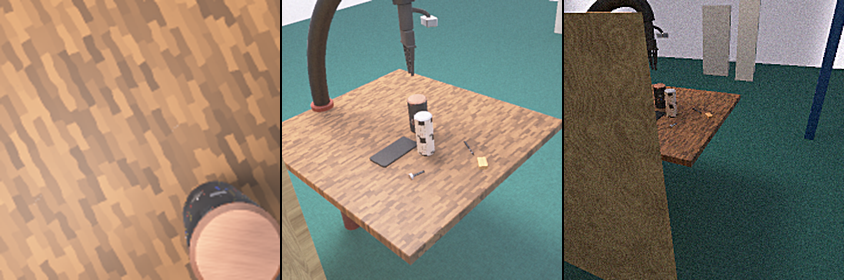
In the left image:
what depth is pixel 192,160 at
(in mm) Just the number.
331
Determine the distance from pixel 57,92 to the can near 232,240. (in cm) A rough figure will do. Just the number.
22
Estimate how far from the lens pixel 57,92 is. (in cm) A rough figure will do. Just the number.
34
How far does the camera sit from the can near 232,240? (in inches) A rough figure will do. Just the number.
8
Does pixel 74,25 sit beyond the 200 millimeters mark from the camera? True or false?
true
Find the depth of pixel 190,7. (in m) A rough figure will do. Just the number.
0.33
